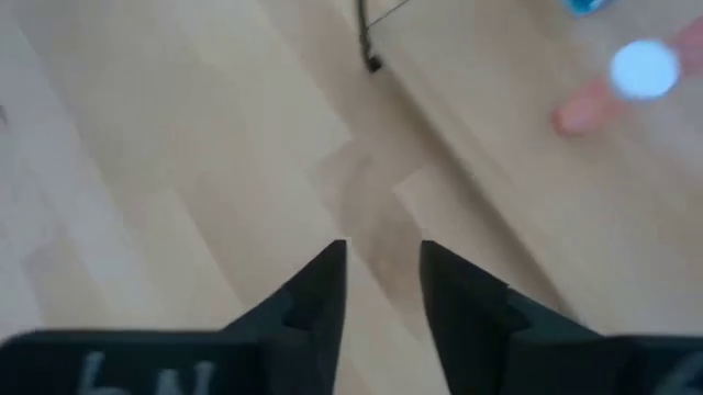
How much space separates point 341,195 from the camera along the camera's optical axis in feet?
0.876

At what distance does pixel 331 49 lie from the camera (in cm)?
28.6

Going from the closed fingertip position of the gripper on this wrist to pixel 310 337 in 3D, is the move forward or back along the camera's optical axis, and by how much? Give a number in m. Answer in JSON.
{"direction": "back", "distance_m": 0.053}

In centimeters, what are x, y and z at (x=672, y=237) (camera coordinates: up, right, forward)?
(-2.4, 18.2, 19.8)

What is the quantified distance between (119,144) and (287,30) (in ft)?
0.554

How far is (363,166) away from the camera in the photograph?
0.882 ft

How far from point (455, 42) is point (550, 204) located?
119 mm

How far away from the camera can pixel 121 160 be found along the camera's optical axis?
0.951 feet

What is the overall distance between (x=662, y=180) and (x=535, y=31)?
4.62 inches

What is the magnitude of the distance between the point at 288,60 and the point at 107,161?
17.2 centimetres

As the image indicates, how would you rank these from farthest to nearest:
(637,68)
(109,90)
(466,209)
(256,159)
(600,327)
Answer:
(109,90) > (256,159) > (466,209) > (600,327) > (637,68)

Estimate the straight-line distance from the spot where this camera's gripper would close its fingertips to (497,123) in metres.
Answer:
0.150

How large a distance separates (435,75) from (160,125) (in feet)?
0.727

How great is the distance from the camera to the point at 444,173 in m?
0.261

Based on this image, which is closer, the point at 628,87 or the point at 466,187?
the point at 628,87

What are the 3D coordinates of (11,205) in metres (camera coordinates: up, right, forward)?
(-0.008, -0.284, 0.293)

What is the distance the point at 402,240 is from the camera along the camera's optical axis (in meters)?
0.257

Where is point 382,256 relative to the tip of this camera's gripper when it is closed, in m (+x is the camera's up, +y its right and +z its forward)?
(-0.025, 0.013, 0.148)

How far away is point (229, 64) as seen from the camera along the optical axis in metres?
0.293

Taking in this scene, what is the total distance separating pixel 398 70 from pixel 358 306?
16.5cm

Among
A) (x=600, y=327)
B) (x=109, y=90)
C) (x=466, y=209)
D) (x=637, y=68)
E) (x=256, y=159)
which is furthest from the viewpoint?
(x=109, y=90)

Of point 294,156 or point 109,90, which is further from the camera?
point 109,90

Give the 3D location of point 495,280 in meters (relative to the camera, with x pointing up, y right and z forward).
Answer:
(-0.018, 0.032, 0.077)

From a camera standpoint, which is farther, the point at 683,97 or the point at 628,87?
the point at 683,97

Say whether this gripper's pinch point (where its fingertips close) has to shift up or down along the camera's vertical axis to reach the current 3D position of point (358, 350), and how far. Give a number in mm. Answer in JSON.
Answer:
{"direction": "down", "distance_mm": 91}

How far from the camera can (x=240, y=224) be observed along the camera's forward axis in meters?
0.272

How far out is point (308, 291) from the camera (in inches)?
2.81
